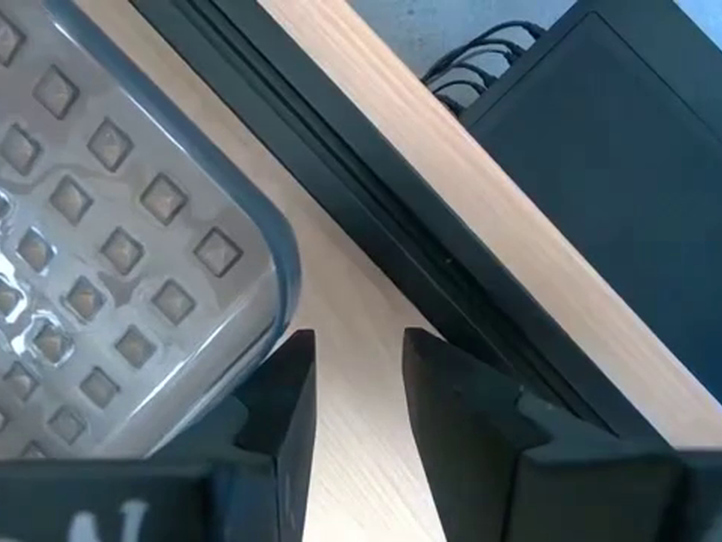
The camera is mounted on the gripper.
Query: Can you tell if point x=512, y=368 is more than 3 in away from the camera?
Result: yep
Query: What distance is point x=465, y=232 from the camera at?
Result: It's 0.107 m away.
